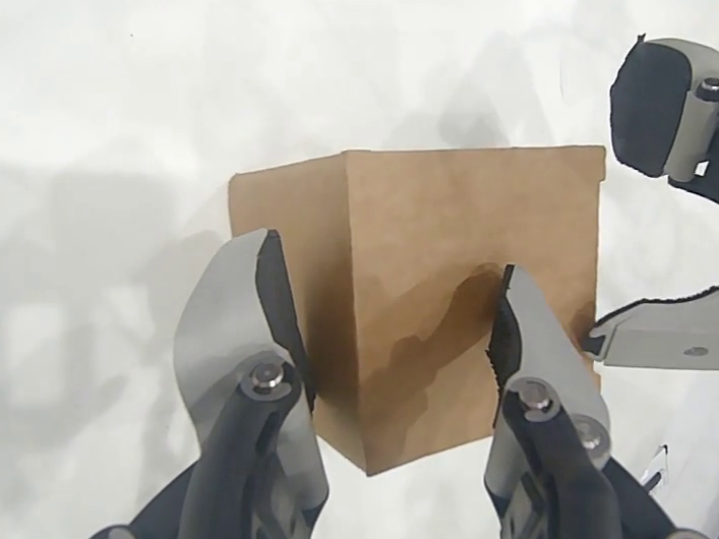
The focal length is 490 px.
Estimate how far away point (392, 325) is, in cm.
11.7
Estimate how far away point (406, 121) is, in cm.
21.1
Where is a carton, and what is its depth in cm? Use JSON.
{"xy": [471, 263], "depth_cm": 12.7}
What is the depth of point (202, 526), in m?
0.067
